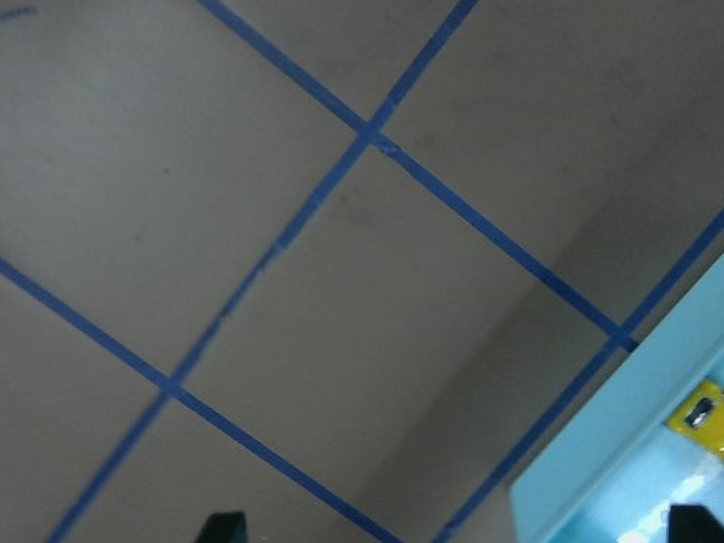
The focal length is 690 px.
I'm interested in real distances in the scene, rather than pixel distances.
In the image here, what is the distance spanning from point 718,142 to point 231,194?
0.35 meters

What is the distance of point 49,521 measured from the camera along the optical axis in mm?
553

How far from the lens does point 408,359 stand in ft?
1.68

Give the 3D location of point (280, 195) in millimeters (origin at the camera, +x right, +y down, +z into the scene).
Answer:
(-58, -54, 491)

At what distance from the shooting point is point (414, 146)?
48.0cm

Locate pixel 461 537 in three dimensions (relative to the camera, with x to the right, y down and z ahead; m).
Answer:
(0.079, 0.211, 0.540)

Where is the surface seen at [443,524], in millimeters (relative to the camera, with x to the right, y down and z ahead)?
(64, 199, 538)

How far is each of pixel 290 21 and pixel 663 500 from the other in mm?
455

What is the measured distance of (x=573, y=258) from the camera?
491mm

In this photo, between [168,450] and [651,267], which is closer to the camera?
[651,267]

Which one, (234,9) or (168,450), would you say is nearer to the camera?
(234,9)

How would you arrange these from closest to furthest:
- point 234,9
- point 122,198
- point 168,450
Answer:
point 234,9 → point 122,198 → point 168,450

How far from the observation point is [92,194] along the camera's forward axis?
19.57 inches

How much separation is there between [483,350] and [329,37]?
0.25 metres

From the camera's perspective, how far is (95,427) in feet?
1.75

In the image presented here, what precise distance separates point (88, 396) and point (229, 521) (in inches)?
16.95

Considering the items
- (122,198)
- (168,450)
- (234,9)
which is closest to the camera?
(234,9)

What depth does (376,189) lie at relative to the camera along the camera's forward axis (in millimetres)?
487

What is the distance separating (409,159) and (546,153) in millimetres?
96

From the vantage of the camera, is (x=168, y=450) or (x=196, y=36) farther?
(x=168, y=450)

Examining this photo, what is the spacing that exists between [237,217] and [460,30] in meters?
0.20

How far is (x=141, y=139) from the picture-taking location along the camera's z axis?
19.20 inches

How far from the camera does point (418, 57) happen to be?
467mm
